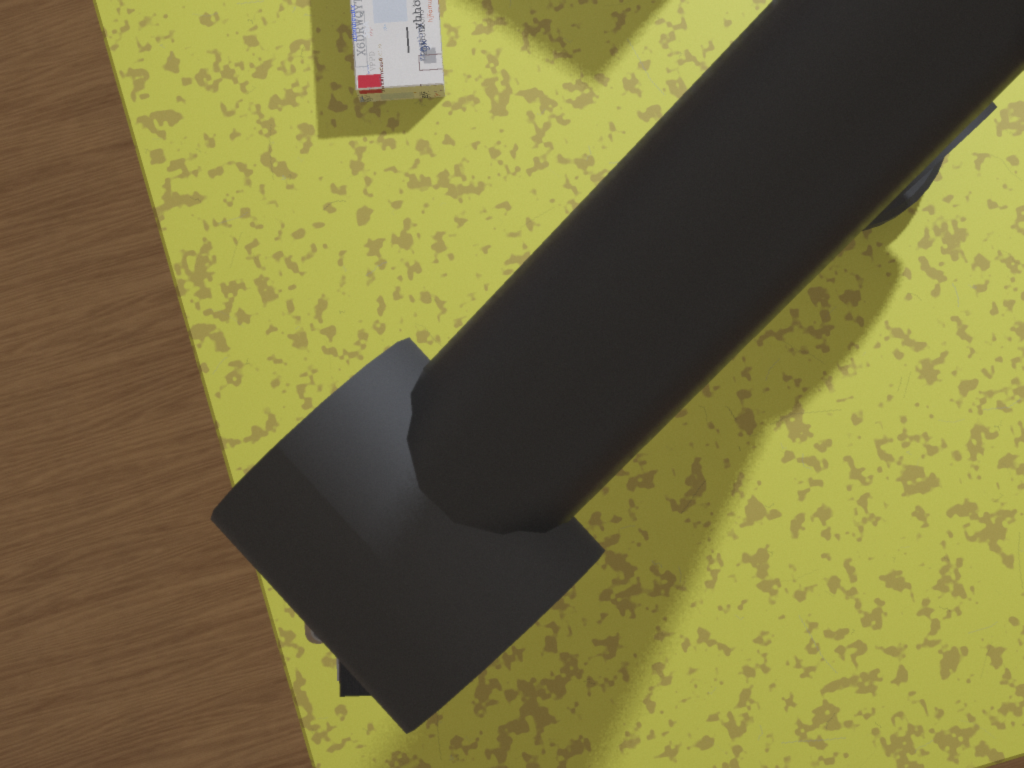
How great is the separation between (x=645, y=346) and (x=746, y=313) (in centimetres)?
3.1

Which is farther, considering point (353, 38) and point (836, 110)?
point (353, 38)

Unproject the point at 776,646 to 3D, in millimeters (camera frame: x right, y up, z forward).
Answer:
(146, -145, 1324)

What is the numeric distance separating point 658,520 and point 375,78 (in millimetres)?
289

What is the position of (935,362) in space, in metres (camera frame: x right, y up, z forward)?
(0.236, 0.012, 1.332)

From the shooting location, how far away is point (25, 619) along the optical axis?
222.3 centimetres

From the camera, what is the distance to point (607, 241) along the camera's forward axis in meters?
0.683

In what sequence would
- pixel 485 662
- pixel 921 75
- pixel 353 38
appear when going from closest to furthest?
pixel 921 75, pixel 485 662, pixel 353 38

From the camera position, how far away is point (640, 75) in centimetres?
134.0

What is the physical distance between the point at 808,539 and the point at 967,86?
0.694m

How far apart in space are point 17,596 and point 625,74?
1.092 metres

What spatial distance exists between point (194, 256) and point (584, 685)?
32.2 cm

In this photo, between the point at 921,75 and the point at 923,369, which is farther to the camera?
the point at 923,369

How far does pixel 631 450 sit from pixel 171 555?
1.560 metres

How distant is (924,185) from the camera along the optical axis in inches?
51.31

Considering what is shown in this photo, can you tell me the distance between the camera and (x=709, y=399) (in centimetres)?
133.1

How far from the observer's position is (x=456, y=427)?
70.3cm

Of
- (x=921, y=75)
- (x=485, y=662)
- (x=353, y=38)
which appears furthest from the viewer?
(x=353, y=38)

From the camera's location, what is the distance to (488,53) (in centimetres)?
134.1

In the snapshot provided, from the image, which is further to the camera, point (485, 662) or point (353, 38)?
point (353, 38)

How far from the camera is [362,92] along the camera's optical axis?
4.291ft

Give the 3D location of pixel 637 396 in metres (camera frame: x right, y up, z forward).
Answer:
(0.036, -0.004, 0.692)

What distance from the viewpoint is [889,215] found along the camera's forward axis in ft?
4.277
